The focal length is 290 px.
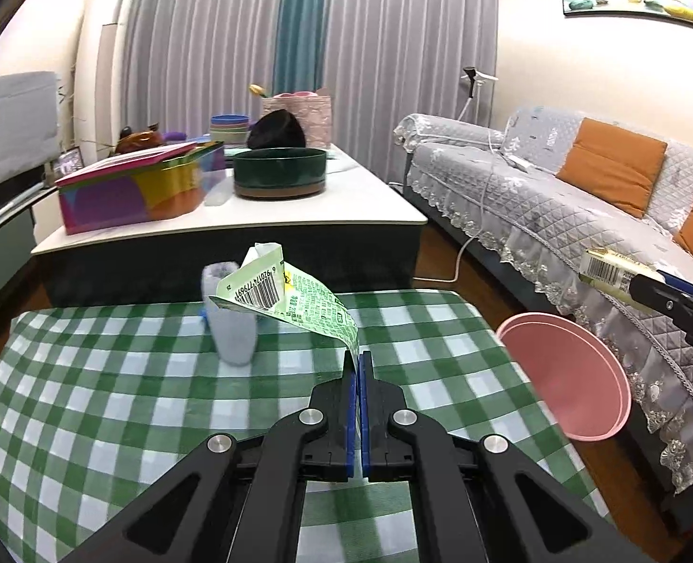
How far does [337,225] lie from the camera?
0.324 metres

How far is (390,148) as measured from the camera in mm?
2103

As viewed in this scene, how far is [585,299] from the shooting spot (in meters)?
0.551

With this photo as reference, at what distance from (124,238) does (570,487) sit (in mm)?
528

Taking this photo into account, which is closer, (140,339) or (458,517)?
(458,517)

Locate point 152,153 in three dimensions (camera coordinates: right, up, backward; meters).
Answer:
(-0.319, 0.210, -0.366)

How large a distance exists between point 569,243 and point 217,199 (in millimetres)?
788

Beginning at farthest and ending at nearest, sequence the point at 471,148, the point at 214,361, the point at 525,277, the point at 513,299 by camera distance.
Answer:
the point at 471,148 → the point at 513,299 → the point at 525,277 → the point at 214,361

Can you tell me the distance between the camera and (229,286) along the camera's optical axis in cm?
10.0

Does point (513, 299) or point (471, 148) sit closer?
point (513, 299)

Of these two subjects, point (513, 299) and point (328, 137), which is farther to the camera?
point (513, 299)

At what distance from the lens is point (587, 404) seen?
0.335 m

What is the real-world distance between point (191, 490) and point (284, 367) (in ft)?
0.722

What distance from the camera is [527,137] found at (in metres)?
1.387

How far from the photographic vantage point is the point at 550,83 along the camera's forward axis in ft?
3.927

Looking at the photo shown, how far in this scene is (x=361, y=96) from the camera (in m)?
1.849

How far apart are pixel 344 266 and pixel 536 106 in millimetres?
1857

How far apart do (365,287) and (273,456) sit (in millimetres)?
322

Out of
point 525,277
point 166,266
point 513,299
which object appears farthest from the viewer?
point 513,299

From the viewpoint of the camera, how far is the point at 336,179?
1.657ft

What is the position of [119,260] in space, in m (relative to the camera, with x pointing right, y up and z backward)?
(-0.290, 0.027, -0.290)

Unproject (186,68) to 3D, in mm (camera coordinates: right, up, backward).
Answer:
(-1173, 1540, -1451)

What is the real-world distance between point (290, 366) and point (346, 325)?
0.519ft
